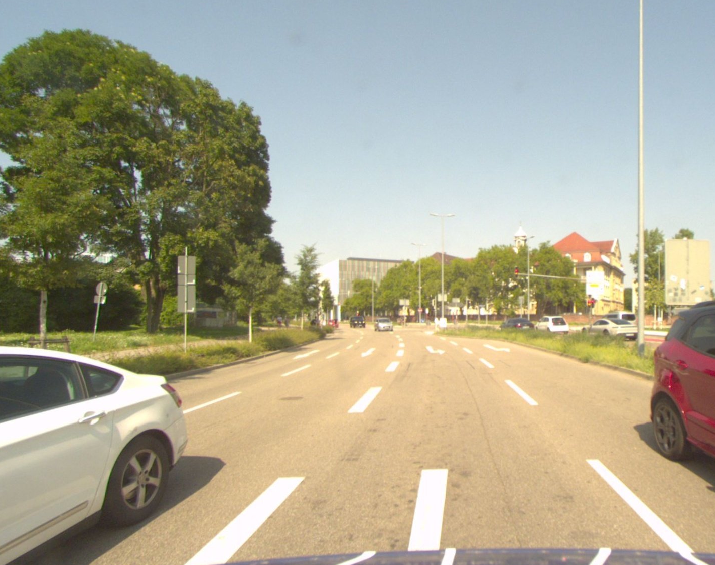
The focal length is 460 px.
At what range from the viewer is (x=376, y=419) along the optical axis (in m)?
7.57

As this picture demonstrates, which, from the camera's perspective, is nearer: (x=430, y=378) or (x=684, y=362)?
(x=684, y=362)

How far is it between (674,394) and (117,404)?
15.9ft

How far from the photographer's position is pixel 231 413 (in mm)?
9062

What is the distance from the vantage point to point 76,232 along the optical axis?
1161 centimetres

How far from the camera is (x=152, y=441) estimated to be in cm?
407

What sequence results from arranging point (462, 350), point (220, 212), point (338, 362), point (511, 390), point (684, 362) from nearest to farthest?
point (684, 362) → point (511, 390) → point (338, 362) → point (462, 350) → point (220, 212)

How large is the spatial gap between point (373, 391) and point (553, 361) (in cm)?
786

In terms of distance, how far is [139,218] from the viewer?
2875cm

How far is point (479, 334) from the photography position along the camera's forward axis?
30139mm

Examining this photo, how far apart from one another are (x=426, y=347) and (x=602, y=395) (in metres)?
15.9

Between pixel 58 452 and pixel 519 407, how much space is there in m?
6.61

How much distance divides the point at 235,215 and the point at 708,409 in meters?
36.6

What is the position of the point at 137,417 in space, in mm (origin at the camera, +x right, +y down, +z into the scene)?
(-1697, 1102, 4042)

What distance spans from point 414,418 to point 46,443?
17.1 feet

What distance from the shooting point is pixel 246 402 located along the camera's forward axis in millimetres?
10106

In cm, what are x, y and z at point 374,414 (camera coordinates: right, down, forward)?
(35, 231, 793)

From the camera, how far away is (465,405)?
8131 millimetres

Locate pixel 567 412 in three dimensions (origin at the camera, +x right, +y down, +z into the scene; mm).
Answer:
(3567, 2181, 7030)

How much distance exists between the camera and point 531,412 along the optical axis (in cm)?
715

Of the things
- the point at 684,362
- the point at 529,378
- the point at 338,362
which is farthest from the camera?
the point at 338,362

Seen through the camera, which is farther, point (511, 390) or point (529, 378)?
point (529, 378)

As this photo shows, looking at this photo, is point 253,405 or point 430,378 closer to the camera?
point 253,405
